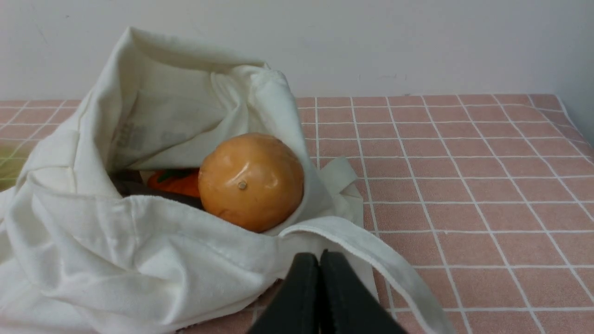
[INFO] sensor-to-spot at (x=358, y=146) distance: 19 inches
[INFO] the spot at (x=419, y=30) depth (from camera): 21 inches
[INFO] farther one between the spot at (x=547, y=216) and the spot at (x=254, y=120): the spot at (x=547, y=216)
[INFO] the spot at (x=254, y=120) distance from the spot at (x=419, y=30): 13 inches
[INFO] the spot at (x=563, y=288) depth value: 13 inches
